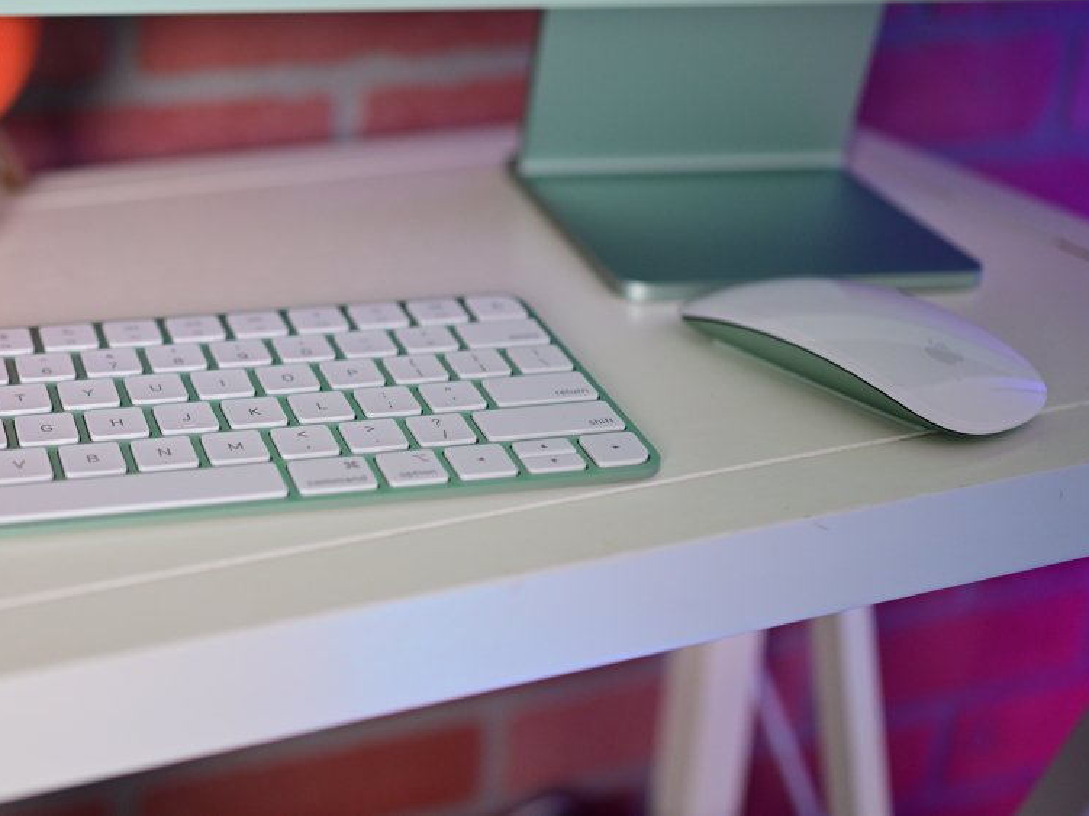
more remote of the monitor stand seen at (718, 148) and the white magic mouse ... The monitor stand
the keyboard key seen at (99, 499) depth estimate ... 56.5 cm
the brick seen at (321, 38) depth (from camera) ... 89.0 cm
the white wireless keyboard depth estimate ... 59.5 cm
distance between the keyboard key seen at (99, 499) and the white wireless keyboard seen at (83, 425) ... 3.5 cm
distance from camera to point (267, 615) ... 53.7 cm
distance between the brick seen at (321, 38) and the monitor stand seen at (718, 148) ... 17.3 cm
